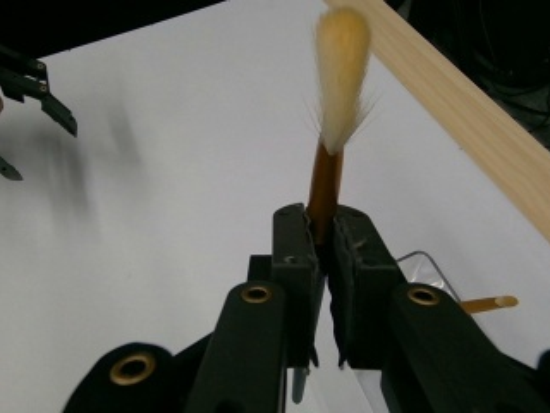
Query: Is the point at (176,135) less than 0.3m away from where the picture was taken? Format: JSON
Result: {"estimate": false}
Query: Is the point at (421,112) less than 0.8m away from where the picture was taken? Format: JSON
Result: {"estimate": true}
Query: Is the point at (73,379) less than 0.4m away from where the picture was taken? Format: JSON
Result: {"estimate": true}
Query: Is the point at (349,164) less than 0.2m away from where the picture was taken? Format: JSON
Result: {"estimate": false}
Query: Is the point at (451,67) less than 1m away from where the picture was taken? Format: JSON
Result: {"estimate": true}
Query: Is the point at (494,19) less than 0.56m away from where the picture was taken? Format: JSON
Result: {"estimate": false}
